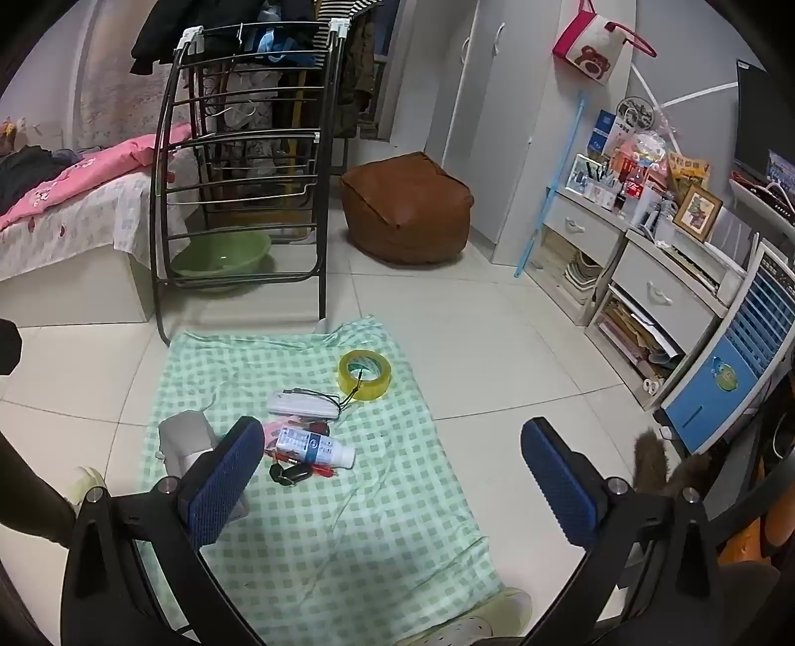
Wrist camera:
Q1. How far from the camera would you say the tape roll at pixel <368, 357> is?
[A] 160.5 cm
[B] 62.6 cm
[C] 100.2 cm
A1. [B] 62.6 cm

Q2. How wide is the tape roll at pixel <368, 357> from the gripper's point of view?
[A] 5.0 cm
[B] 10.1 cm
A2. [B] 10.1 cm

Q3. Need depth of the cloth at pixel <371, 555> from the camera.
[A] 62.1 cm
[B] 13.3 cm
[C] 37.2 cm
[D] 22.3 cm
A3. [C] 37.2 cm

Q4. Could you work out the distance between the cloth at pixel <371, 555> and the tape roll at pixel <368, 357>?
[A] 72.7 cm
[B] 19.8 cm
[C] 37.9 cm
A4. [C] 37.9 cm

